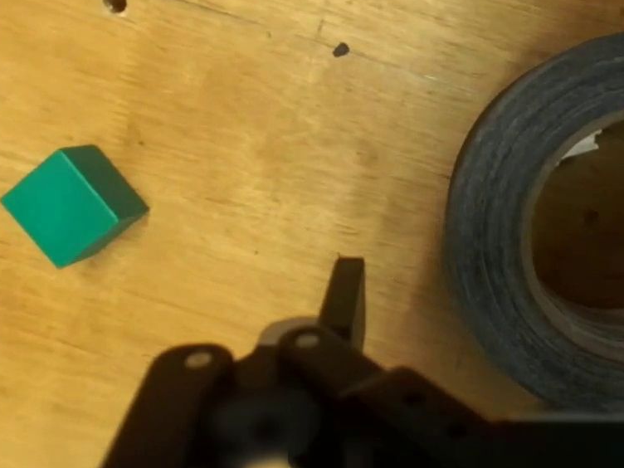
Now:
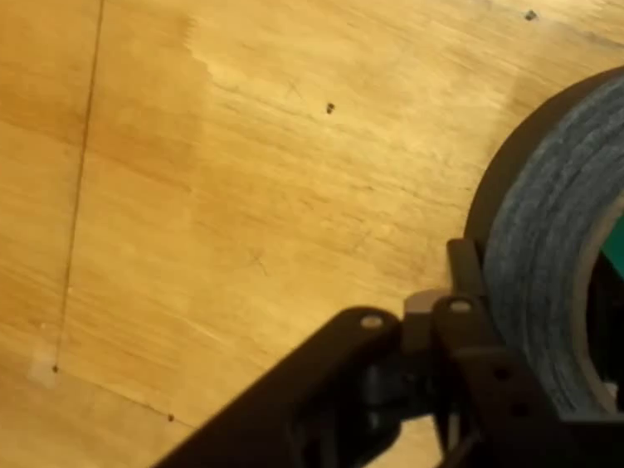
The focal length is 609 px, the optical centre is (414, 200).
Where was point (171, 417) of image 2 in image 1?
out of view
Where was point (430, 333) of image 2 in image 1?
on the gripper
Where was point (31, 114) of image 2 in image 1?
out of view
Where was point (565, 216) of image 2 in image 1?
moved
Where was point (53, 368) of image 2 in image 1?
out of view
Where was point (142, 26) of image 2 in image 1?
out of view
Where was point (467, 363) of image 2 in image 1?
on the gripper
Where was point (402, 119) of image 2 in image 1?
out of view
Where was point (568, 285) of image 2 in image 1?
moved
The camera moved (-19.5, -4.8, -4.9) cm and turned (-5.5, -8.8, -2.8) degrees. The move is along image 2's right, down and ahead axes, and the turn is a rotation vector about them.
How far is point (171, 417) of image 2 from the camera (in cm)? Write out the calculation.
Match in image 1: out of view, so can't triangulate
Depth by eye ≈ 39.6 cm
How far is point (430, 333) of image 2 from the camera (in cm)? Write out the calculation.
Match in image 1: it moves with the camera, so can't triangulate
Depth by eye ≈ 12.4 cm
